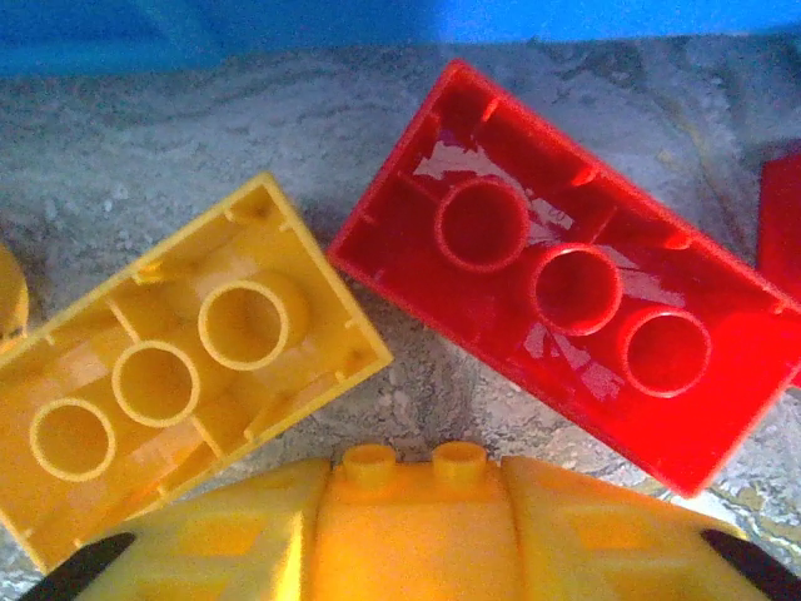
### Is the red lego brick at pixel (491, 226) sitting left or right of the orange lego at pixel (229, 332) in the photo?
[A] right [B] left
A

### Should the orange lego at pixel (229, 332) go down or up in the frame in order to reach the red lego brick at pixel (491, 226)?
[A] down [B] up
B

